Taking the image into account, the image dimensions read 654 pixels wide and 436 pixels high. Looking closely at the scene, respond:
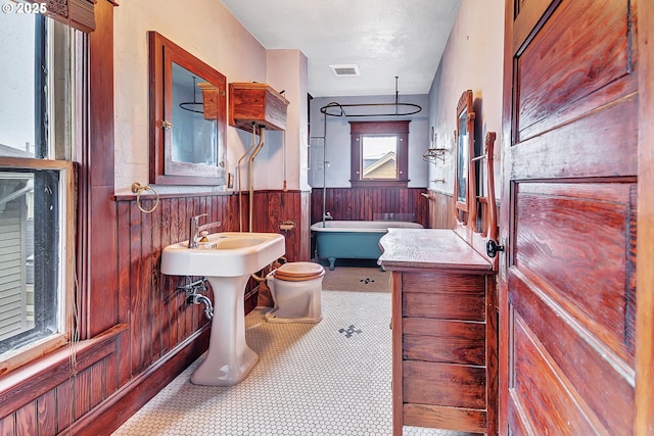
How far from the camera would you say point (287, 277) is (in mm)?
3039

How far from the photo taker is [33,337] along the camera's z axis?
4.71 feet

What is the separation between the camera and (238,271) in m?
1.96

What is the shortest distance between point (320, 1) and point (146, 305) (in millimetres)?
2358

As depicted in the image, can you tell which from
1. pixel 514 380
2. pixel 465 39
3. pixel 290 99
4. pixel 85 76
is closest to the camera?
pixel 514 380

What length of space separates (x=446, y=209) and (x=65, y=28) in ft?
9.82

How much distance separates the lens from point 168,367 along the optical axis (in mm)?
2133

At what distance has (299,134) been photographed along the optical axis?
3793mm

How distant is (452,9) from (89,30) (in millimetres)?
2462

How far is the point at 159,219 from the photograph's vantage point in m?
2.09

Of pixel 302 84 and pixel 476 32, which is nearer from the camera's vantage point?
pixel 476 32

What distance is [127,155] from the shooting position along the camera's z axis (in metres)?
1.85

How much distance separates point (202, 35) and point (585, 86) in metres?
2.46

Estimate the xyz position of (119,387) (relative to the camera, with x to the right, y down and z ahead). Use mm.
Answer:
(-968, 790, 1766)

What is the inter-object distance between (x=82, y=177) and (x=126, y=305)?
65 centimetres

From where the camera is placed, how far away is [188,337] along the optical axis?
238 cm

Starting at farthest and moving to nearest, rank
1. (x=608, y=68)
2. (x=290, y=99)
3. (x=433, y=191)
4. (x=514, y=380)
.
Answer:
(x=433, y=191), (x=290, y=99), (x=514, y=380), (x=608, y=68)

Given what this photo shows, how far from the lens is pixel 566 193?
72 centimetres

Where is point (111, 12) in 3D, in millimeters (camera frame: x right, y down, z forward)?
(-954, -911, 1682)

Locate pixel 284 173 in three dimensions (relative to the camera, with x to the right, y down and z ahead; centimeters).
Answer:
(-42, -45, 379)

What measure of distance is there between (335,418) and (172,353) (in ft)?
3.34

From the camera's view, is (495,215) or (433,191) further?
(433,191)

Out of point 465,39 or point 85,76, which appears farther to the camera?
point 465,39
